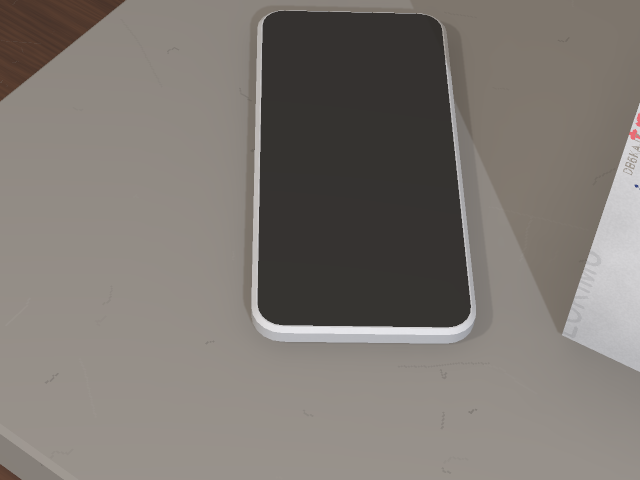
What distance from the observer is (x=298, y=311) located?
0.428 metres

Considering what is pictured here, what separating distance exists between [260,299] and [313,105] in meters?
0.090

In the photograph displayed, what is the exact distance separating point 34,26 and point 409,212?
3.712 feet

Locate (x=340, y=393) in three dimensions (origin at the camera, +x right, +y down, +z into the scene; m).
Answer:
(0.007, 0.049, 0.419)

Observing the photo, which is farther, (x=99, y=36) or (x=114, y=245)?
(x=99, y=36)

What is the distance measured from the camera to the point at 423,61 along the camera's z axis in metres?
0.503

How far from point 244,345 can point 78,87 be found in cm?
13.3

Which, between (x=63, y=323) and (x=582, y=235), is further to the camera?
(x=582, y=235)

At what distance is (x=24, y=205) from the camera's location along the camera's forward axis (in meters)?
0.461

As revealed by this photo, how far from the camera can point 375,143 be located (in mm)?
475

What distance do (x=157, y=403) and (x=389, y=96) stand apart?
0.151m

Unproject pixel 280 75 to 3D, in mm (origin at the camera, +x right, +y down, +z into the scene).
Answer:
(-15, -62, 495)

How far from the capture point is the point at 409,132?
0.479 meters

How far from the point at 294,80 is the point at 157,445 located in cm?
15.7

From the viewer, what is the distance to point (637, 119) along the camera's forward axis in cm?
35.3

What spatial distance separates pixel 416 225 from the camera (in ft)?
1.485

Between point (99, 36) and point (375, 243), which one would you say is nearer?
point (375, 243)

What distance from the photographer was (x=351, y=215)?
0.454 meters

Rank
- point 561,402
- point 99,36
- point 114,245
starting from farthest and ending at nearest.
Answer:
point 99,36 → point 114,245 → point 561,402

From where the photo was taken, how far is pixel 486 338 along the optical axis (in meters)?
0.435

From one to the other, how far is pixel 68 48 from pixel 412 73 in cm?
13.4

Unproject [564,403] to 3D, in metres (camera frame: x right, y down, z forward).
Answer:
(0.078, 0.052, 0.421)

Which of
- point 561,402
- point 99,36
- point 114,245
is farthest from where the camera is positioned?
point 99,36
